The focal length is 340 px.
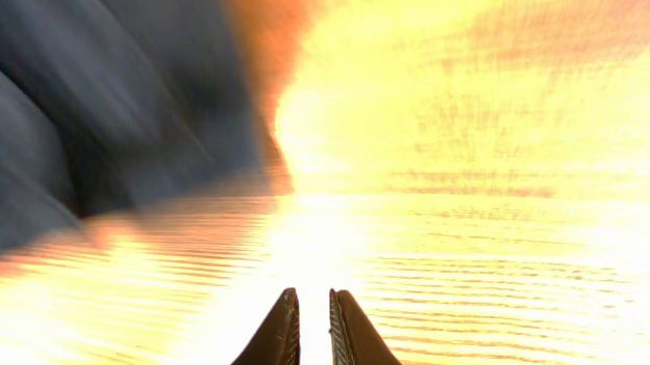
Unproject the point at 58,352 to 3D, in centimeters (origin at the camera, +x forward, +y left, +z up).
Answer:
(33.5, 26.8, -17.1)

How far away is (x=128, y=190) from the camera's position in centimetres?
24.5

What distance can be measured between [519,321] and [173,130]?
0.232 m

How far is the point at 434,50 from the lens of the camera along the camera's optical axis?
0.518 feet

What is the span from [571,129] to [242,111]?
0.546ft

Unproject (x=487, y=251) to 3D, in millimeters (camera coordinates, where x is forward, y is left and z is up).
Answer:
(174, -84, -36)

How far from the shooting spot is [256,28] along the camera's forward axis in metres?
0.183

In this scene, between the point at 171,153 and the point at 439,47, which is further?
the point at 171,153

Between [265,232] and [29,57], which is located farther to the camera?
[29,57]

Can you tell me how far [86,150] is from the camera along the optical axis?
0.249m

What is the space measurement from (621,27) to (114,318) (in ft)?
1.267

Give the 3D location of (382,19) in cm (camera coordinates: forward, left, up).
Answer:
(16.1, -2.8, 7.9)

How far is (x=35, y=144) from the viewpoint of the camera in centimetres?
26.7

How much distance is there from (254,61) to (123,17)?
0.318 feet

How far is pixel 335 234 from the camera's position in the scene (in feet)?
0.655

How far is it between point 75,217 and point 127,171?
0.260 feet

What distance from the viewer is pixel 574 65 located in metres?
0.142

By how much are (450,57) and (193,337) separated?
0.265 meters

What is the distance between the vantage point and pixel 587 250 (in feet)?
0.521

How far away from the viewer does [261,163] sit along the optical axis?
0.204m

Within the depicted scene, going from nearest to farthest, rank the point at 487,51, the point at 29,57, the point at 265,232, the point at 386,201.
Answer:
the point at 487,51 < the point at 386,201 < the point at 265,232 < the point at 29,57

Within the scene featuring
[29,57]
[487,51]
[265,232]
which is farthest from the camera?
[29,57]
